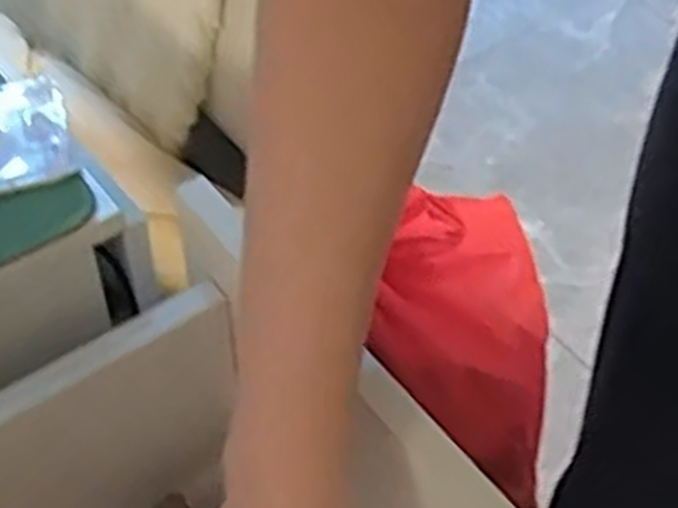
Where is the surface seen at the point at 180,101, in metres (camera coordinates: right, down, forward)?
(-0.113, -0.109, 0.714)

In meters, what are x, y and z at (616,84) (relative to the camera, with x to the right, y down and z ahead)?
(0.463, -0.289, 1.806)

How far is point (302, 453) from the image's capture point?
335mm

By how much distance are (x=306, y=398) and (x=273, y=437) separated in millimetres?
17

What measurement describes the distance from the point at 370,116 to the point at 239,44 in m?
0.356

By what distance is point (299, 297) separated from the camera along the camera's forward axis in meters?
0.332

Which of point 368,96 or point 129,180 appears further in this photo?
point 129,180

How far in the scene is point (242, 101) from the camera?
693 mm

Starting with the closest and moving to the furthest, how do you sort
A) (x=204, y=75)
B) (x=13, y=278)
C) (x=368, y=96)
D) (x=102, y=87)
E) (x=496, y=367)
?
(x=368, y=96) < (x=13, y=278) < (x=204, y=75) < (x=102, y=87) < (x=496, y=367)

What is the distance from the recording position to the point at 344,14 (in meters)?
0.316

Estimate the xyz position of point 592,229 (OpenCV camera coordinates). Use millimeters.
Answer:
(383, -38, 1637)

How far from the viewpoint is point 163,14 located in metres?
0.673

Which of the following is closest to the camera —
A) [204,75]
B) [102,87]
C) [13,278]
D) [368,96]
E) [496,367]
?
[368,96]

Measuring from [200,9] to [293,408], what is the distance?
1.277ft

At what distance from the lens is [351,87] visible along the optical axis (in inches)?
12.63

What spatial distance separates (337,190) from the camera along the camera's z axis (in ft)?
1.069

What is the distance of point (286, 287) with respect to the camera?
1.090 feet

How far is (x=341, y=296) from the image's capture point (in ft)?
1.092

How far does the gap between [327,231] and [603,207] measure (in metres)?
1.409

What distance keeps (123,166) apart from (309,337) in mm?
400

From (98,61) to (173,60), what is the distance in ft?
0.316

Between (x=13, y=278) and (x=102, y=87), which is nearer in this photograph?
(x=13, y=278)
